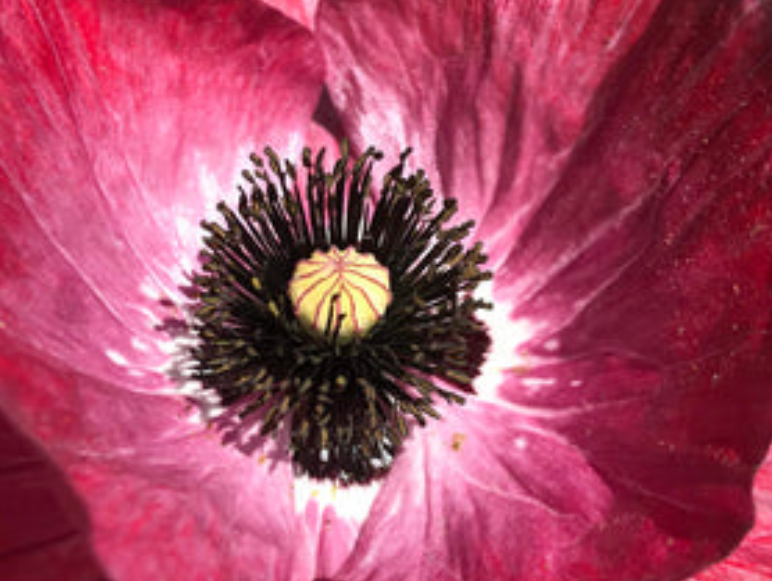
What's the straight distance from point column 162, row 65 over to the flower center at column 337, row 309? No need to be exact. 2cm
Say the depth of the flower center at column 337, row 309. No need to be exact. 15cm
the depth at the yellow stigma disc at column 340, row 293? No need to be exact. 15cm
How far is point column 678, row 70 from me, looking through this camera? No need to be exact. 14cm
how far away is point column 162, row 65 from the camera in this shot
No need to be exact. 15cm
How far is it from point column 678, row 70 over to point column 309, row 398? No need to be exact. 3cm
